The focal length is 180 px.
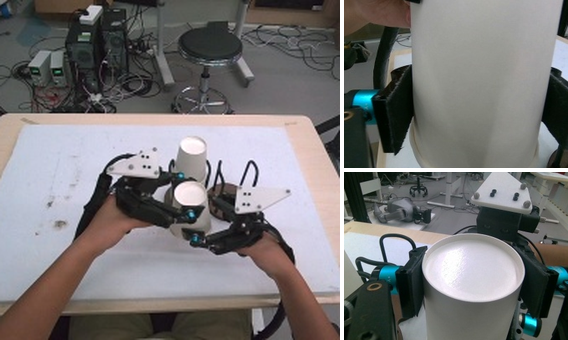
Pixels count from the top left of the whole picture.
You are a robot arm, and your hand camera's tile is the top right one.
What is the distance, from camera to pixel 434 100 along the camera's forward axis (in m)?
0.077

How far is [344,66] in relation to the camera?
0.365 meters

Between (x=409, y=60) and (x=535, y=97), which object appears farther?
(x=409, y=60)

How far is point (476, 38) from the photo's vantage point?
0.063m

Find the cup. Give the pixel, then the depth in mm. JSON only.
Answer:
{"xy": [479, 83], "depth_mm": 69}

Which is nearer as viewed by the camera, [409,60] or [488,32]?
[488,32]

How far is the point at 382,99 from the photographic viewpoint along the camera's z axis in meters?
0.074

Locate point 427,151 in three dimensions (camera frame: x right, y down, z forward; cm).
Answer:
(-1.4, 3.4, 9.0)

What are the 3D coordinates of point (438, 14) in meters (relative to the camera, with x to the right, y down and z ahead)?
(-0.006, -0.025, 0.066)

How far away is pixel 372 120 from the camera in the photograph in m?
0.081

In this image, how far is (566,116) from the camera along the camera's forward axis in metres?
0.080

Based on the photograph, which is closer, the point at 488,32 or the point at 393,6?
the point at 488,32

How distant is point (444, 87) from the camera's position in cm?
7.3

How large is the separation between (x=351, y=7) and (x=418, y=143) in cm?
19.2

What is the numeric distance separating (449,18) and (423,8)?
13mm

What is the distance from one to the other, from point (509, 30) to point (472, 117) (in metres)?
0.036

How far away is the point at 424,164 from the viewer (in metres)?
0.094
